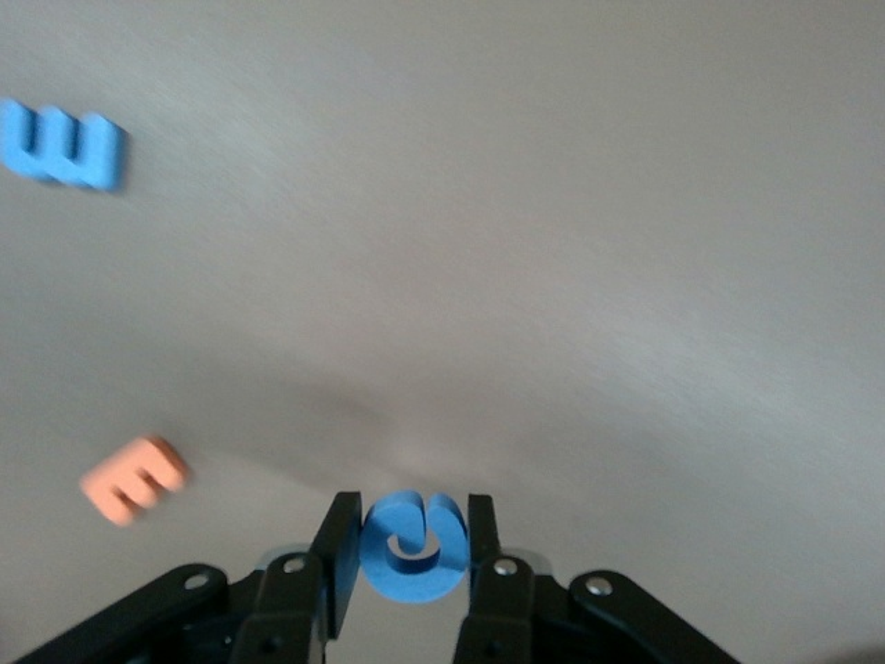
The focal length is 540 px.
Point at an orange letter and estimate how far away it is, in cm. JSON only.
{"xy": [133, 477], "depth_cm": 19.7}
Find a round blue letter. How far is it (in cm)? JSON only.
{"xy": [410, 548], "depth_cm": 14.7}
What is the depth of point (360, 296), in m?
0.206
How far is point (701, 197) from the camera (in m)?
0.213
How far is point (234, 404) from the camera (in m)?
0.206
